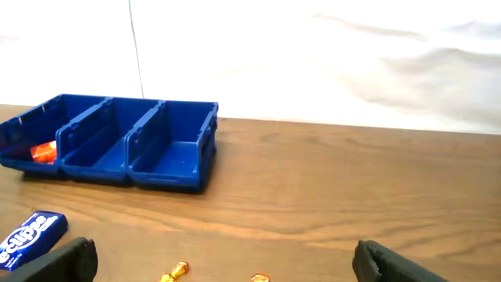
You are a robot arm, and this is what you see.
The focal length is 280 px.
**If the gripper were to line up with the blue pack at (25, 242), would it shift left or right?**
Left

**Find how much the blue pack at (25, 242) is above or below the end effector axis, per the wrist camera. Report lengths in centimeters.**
Down 13.9 cm

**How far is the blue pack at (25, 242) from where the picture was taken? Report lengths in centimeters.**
Around 28.3 cm

